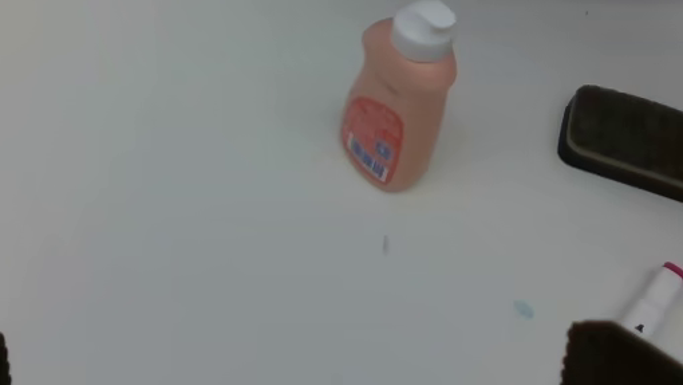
(1) From where this photo was taken, how far away is the eraser (centimetres)? Return JSON.
Solution: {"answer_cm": 44.8}
(2) Lateral offset direction of the pink bottle relative to the TCP: left or right? Return JSON.
Solution: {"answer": "right"}
(3) How far apart sideways are the gripper tips and the eraser, and in what direction (centimetres)? Return JSON. Positive means right.
Solution: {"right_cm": 19.6}
(4) How far ahead, along the approach direction, is the pink bottle from the gripper fingers (centimetres)? Return JSON.
Solution: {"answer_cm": 25.8}
